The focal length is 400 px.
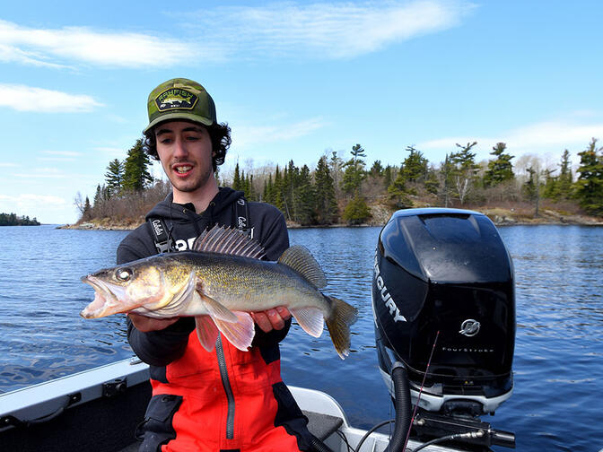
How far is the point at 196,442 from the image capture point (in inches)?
102

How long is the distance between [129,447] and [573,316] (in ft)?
48.0

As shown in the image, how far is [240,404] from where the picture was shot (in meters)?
2.61

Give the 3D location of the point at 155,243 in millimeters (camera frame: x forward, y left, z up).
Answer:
(3069, 1114, -135)

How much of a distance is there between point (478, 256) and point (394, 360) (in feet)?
3.94

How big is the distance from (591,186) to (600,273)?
192 feet

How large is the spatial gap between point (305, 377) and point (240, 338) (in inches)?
285

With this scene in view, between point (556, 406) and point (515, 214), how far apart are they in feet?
245

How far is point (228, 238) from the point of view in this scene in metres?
2.69

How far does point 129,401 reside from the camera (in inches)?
158

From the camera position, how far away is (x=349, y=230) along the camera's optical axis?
216 feet

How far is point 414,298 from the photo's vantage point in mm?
3621

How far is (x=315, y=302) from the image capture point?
289 cm

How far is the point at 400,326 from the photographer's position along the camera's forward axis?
3.62m

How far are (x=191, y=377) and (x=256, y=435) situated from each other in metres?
0.56

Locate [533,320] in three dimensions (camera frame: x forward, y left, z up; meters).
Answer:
(12.91, -7.36, -3.01)

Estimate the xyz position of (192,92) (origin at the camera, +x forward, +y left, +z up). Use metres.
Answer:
(3.05, 0.83, 1.01)

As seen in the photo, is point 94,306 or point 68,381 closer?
point 94,306

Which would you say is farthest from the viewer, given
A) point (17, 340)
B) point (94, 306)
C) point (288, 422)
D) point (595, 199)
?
point (595, 199)

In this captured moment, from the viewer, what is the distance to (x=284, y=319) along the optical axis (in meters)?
2.75

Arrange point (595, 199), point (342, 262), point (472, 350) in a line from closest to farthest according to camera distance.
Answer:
point (472, 350)
point (342, 262)
point (595, 199)

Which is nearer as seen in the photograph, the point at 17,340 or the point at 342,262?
the point at 17,340

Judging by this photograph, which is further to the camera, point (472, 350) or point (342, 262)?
point (342, 262)
